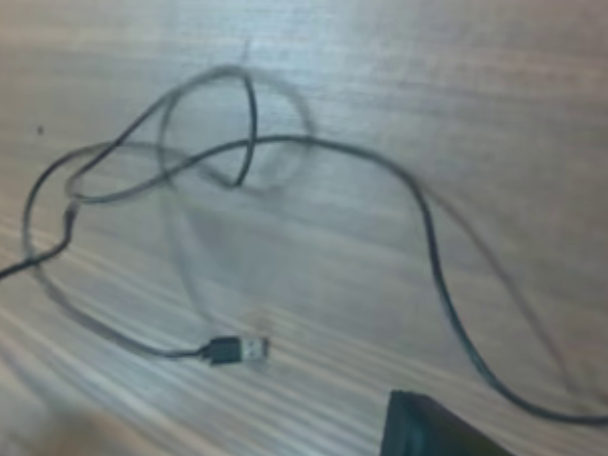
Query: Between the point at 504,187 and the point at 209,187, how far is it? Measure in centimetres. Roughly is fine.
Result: Close to 16 cm.
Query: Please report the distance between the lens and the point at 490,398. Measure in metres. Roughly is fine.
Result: It's roughly 0.31 m from the lens.
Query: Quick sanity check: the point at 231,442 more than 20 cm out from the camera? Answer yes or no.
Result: Yes
